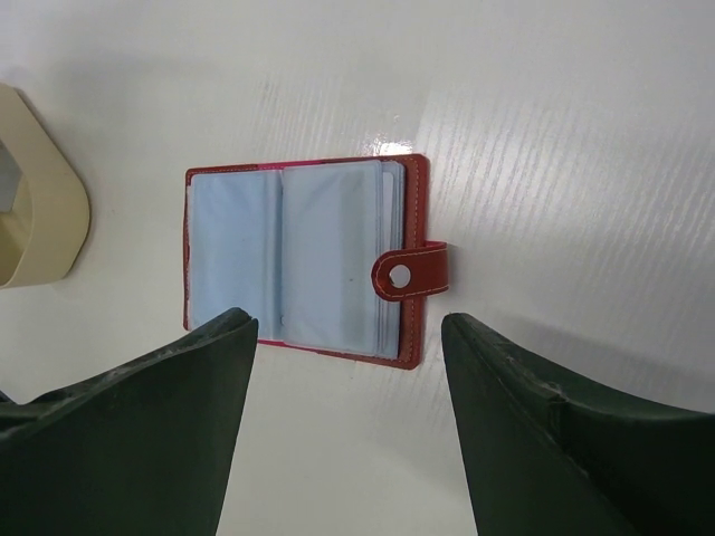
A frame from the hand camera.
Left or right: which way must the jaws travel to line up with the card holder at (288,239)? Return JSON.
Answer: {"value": "left"}
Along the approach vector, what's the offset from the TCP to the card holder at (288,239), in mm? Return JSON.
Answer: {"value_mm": 81}
